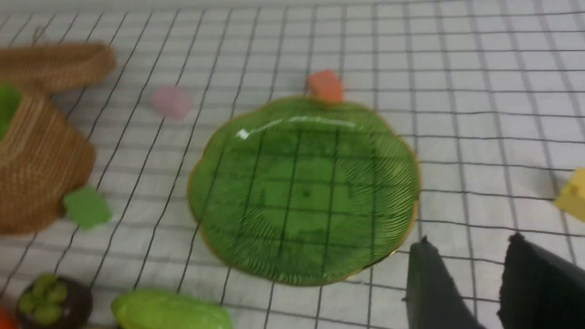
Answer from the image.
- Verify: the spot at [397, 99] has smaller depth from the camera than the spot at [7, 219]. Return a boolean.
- False
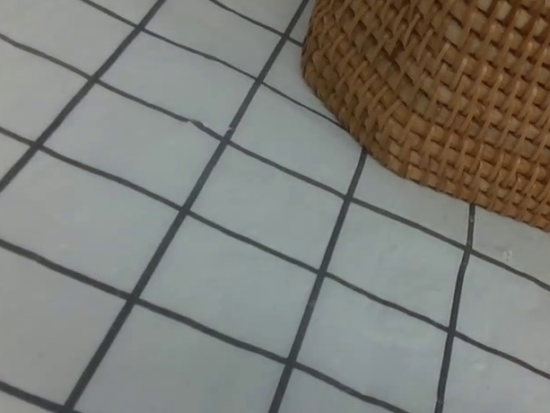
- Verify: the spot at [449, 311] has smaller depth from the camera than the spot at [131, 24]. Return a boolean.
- True
